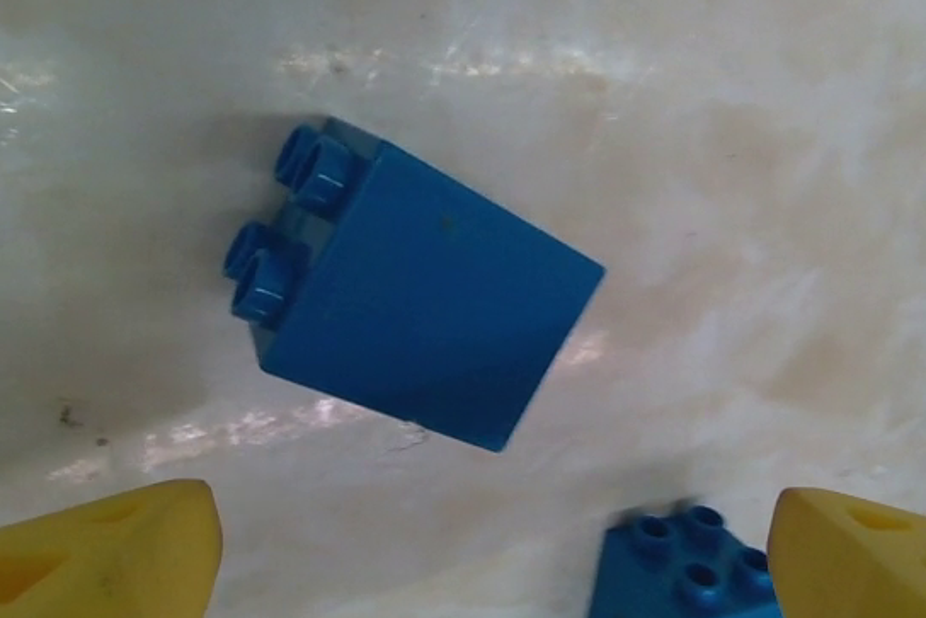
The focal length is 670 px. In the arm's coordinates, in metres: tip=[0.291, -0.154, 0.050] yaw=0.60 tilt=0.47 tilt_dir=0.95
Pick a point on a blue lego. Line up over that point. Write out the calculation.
Blue lego: at (407, 288)
Where the gripper would land: (407, 402)
Error right in the picture ≈ -0.009 m
Error up in the picture ≈ 0.034 m
Picture right, in the arm's axes = (cos(yaw), sin(yaw)) = (cos(0.60), sin(0.60)) = (0.825, 0.565)
Picture up, in the arm's axes = (-sin(yaw), cos(yaw)) = (-0.565, 0.825)
Move = error right × picture right + error up × picture up = -0.009 × (0.825, 0.565) + 0.034 × (-0.565, 0.825) = (-0.027, 0.023) m
New position = tip + move = (0.291, -0.154) + (-0.027, 0.023) = (0.264, -0.131) m
Distance to move = √((-0.027)² + 0.023²) = 0.035 m
Lined up already (within 0.02 m)? 0.035 ≥ 0.02, so no
